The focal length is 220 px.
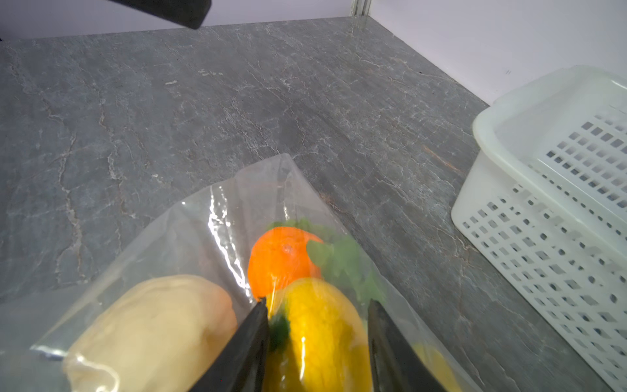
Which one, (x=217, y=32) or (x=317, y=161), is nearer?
(x=317, y=161)

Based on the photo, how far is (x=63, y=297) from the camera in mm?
160

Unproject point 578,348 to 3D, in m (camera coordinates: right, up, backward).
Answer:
(0.205, -0.118, -0.172)

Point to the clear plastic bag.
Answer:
(200, 221)

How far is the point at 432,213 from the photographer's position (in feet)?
0.795

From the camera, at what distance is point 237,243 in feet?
0.642

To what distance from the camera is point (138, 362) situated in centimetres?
10.0

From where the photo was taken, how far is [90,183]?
21.2 cm

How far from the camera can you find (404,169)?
27.3cm

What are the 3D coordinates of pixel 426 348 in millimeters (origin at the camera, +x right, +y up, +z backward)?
(83, -114, -168)

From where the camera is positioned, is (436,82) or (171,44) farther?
(436,82)

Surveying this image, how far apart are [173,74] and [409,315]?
0.411 m

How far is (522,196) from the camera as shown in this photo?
14.7 cm

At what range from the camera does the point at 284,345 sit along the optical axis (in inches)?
3.49

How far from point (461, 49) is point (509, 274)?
0.417 meters

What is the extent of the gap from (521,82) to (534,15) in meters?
0.088

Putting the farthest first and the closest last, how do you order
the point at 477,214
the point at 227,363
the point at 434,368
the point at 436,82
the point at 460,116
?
the point at 436,82, the point at 460,116, the point at 477,214, the point at 434,368, the point at 227,363

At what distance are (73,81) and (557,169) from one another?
0.647 metres
